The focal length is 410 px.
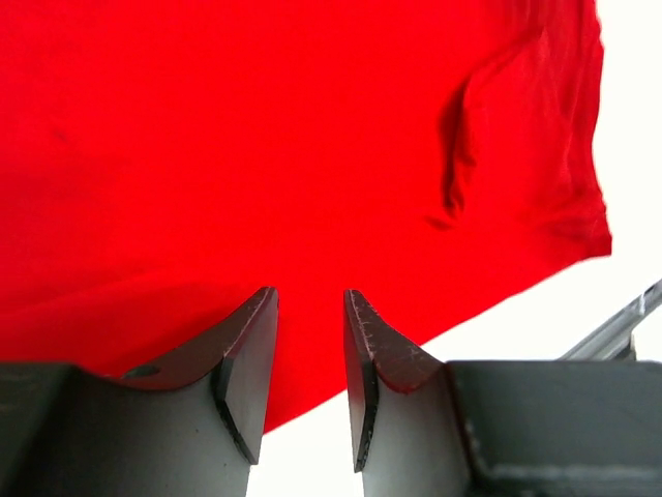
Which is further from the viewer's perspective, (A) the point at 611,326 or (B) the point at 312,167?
(A) the point at 611,326

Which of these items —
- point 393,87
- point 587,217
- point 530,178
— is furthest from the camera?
point 587,217

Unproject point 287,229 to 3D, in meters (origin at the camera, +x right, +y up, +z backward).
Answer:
(-0.018, 0.012, -0.205)

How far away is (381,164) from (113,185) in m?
0.144

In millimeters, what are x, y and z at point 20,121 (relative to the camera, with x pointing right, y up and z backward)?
(-105, 45, -139)

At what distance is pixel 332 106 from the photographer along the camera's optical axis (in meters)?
0.215

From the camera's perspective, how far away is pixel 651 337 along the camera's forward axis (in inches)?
21.61

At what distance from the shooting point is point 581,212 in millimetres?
375

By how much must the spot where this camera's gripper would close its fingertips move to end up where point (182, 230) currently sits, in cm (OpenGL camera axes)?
(-5.5, 2.6, -2.5)

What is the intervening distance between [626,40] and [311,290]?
46.8 centimetres

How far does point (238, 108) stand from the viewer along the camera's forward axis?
7.28 inches

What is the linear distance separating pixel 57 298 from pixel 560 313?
1.343 ft

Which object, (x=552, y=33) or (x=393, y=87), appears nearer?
(x=393, y=87)

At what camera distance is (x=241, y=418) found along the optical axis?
85 millimetres

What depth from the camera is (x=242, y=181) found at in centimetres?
18.9

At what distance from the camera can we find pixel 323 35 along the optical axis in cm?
20.9

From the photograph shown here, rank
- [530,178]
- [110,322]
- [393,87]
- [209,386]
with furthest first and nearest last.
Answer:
[530,178], [393,87], [110,322], [209,386]

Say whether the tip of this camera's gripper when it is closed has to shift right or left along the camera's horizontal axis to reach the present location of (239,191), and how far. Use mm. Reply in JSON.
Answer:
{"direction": "left", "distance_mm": 33}

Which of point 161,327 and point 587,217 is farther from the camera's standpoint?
point 587,217

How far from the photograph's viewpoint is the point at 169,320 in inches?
6.87

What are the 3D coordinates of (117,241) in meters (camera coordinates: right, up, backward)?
(-0.081, 0.004, -0.160)

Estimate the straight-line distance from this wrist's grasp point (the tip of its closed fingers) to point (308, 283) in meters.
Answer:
0.067

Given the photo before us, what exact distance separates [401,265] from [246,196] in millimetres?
113

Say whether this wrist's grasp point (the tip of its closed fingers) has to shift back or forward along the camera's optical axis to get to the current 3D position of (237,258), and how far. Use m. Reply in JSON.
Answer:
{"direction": "forward", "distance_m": 0.041}

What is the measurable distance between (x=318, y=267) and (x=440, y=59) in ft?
0.528

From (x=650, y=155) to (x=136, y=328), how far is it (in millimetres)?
614

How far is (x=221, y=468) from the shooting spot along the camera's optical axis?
7.3 cm
